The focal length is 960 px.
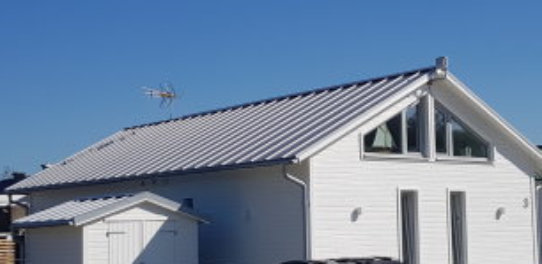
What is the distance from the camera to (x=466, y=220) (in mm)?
22654

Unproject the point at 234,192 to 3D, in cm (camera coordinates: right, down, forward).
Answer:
(-81, 135, 2149)

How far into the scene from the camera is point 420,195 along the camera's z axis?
21.8 metres

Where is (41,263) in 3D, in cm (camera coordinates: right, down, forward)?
(-491, 281, 2058)

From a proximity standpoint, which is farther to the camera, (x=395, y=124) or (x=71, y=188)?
(x=71, y=188)

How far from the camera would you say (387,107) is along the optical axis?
69.6 feet

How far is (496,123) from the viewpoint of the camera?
23.3m

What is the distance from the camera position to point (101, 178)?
2449 cm

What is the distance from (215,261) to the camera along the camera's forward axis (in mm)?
21768

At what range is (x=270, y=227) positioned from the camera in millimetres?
20455

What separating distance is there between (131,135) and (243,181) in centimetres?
1053

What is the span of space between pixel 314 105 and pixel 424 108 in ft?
10.4

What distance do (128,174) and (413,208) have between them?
23.3 ft

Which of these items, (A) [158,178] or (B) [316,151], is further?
(A) [158,178]

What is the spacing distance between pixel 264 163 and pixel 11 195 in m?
12.1

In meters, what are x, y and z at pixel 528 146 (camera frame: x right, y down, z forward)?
(6.42, 0.35, 23.76)

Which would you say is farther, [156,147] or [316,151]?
[156,147]

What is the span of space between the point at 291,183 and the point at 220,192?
2.52m

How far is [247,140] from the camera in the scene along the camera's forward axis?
22519 mm

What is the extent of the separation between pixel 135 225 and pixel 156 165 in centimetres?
413

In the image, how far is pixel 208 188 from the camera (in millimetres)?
22229
